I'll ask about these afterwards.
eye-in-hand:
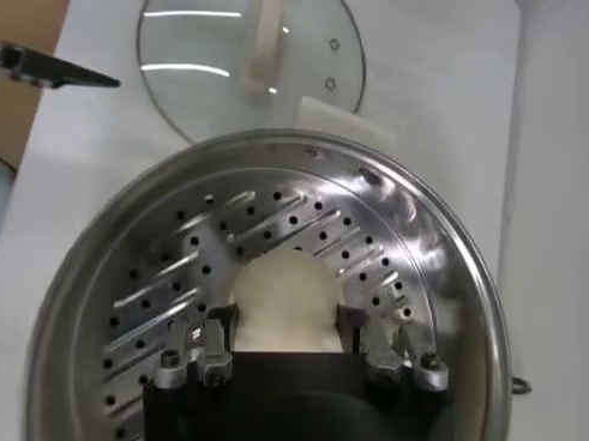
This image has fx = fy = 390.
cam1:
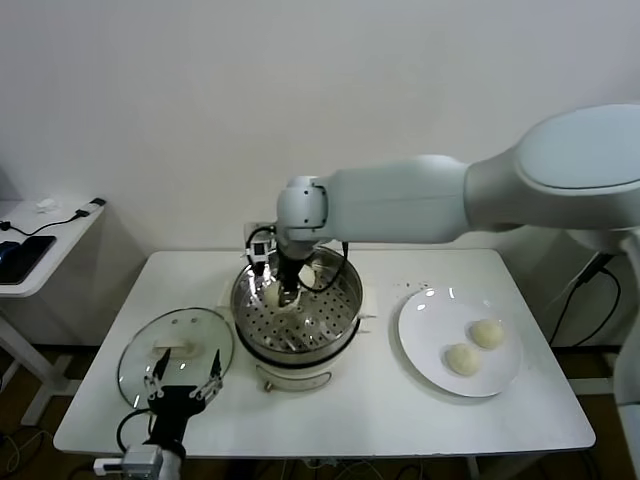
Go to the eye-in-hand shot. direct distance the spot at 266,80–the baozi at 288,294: 305 millimetres
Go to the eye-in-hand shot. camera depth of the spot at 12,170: 901 millimetres
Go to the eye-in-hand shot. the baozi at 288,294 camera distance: 229 millimetres
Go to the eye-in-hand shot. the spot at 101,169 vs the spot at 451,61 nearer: the spot at 101,169
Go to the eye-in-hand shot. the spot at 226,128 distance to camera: 458 millimetres
